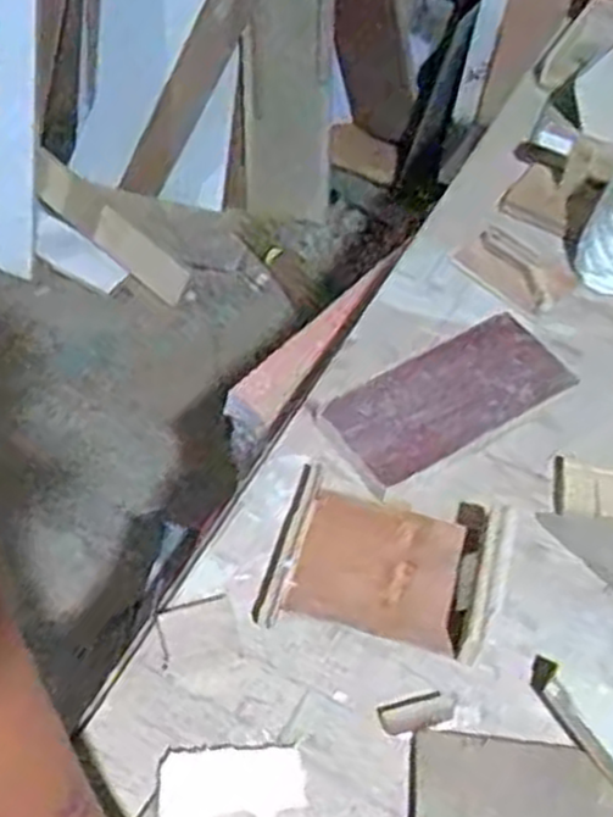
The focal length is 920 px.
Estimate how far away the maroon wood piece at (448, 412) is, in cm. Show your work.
Edges: (347, 452), (543, 345)
Real size ≈ 17.9 cm
Apparent size = √((543 - 347)² + (452 - 345)²) = 223 px
Distance = focal length × real size / apparent size = 920 × 17.9 / 223 = 73.8 cm
